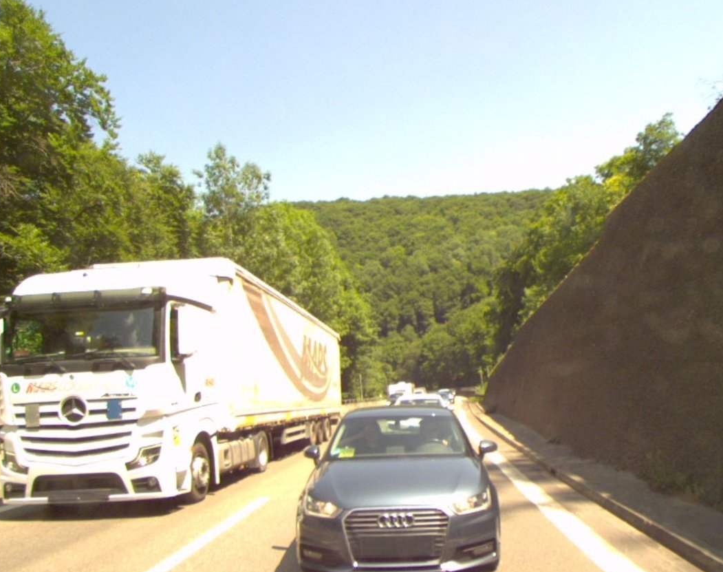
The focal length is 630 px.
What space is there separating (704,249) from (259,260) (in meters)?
35.6

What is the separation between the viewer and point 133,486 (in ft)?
26.8

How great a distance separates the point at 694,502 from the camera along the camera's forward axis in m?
6.36

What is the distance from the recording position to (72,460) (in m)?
8.31

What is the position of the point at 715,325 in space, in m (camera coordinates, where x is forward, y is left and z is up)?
(7.65, -4.46, -0.51)

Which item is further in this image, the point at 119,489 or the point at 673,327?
the point at 673,327

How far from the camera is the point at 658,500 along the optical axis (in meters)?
7.20

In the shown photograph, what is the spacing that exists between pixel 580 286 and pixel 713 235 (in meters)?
8.64

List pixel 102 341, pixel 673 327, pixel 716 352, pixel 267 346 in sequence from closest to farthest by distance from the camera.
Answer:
pixel 716 352 → pixel 673 327 → pixel 102 341 → pixel 267 346

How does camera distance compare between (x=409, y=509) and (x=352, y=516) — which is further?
(x=409, y=509)

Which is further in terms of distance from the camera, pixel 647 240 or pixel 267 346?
pixel 267 346

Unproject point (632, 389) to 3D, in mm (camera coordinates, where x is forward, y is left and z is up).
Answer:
(10051, -4536, -1728)

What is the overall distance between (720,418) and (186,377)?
709cm

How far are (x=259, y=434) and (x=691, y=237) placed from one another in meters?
10.1

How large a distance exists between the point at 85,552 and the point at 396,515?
423cm

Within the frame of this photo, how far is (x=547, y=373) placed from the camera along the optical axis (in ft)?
61.4

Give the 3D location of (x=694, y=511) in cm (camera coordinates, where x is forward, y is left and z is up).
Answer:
(639, -370, -247)

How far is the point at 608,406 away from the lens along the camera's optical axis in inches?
436

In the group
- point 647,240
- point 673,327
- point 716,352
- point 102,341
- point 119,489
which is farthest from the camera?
point 647,240

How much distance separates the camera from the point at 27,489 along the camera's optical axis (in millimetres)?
8350

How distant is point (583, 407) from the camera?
12865 millimetres

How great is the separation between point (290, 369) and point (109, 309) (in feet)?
23.5

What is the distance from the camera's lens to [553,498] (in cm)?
887
